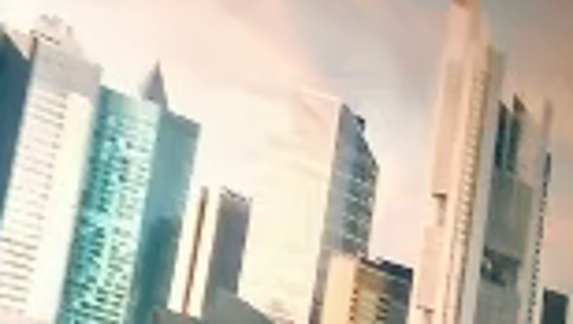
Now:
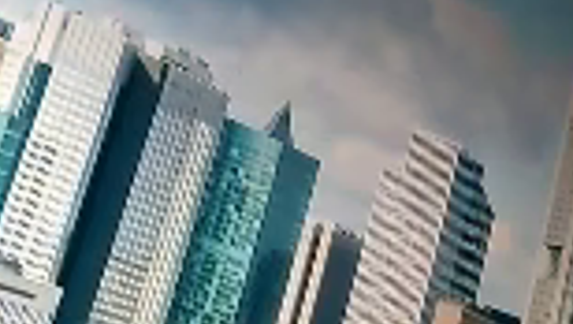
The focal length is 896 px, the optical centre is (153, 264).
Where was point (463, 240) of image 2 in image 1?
[351, 194]
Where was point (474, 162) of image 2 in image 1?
[355, 115]
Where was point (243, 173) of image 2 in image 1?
[124, 142]
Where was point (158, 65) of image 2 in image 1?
[27, 39]
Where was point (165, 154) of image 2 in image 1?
[43, 130]
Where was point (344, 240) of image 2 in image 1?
[232, 203]
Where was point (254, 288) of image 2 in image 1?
[146, 258]
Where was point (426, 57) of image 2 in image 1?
[300, 16]
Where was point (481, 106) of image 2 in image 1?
[359, 61]
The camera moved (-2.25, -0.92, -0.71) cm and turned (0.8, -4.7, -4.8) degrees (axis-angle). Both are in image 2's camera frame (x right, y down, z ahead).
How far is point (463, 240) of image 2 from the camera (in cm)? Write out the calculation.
Same point in image 1: (351, 194)
Lens distortion: small
With the camera's turn undone = (351, 194) rotated by (-0.8, 4.7, 4.8) degrees = (434, 225)
Parallax in x = 434 − 463 = -29 px
Pixels from centre = 434 − 153 = 281 px
Depth = (focal length × move right − pixels from centre × move ahead) / parallax = (896 × (-2.25) − 281 × (-0.71)) / (-29) = (-2016 − (-199.51)) / (-29) = -1816.49 / (-29) = 62.6 cm
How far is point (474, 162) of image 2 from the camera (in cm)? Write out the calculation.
Same point in image 1: (355, 115)
Lens distortion: small
With the camera's turn undone = (355, 115) rotated by (-0.8, 4.7, 4.8) degrees = (445, 145)
Parallax in x = 445 − 474 = -29 px
Pixels from centre = 445 − 153 = 292 px
Depth = (focal length × move right − pixels from centre × move ahead) / parallax = (896 × (-2.25) − 292 × (-0.71)) / (-29) = (-2016 − (-207.32)) / (-29) = -1808.68 / (-29) = 62.4 cm
